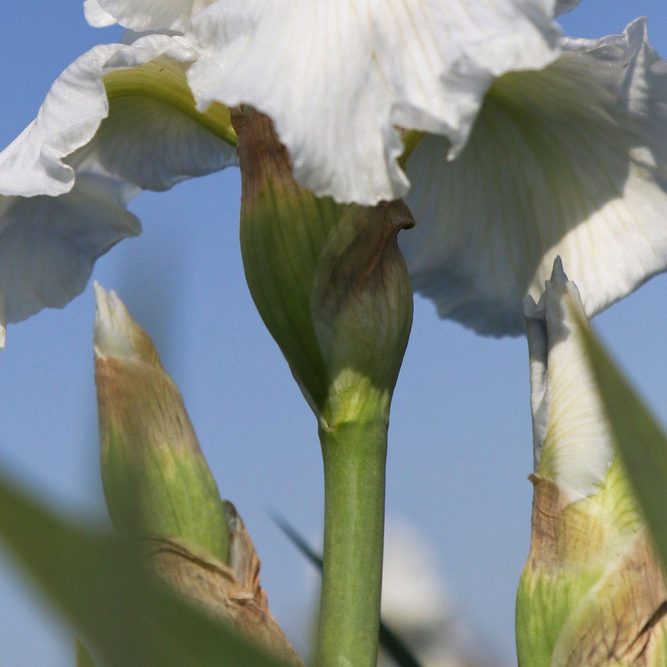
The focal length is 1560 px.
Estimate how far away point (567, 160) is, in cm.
26.3
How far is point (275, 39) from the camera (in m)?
0.20
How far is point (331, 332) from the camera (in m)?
0.22
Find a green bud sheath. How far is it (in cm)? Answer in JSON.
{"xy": [150, 441], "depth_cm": 22.2}
